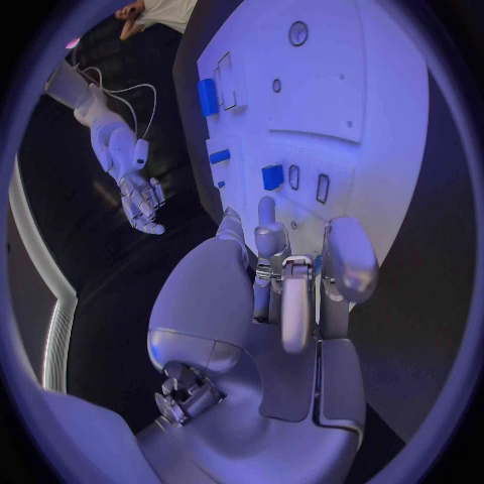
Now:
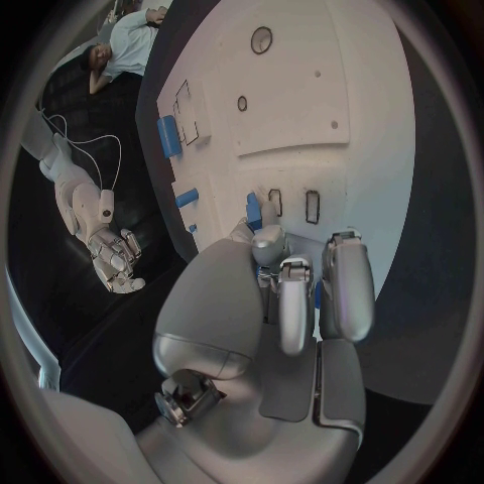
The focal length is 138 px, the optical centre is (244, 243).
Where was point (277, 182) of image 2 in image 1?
[298, 160]
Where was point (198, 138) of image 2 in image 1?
[235, 106]
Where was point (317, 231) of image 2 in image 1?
[323, 210]
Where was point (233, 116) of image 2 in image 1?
[268, 94]
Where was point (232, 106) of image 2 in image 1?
[268, 85]
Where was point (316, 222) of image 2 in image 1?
[323, 202]
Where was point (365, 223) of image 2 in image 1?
[366, 216]
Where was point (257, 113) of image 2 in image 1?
[288, 98]
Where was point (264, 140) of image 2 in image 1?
[291, 122]
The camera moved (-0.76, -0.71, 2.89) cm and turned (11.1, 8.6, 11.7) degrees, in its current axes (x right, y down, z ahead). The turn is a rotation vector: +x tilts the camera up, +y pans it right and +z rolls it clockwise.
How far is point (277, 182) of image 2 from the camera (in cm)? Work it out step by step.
Same point in image 1: (298, 160)
Lens distortion: too large to triangulate
Depth by eye: about 12.1 cm
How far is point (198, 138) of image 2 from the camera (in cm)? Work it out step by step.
Same point in image 1: (235, 106)
Lens distortion: too large to triangulate
Depth by eye: about 15.0 cm
